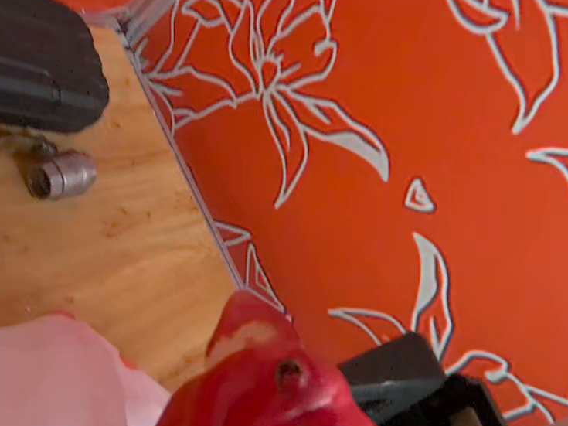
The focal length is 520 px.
Looking at the point at (375,124) and the point at (34,35), what sits nearer the lens is the point at (34,35).
The distance between the lens and the point at (222,103) is 783 millimetres.
The vector from the point at (375,124) to the point at (34,35) has a length of 419 millimetres.
Looking through the camera, the point at (449,59) is about 643 millimetres away.
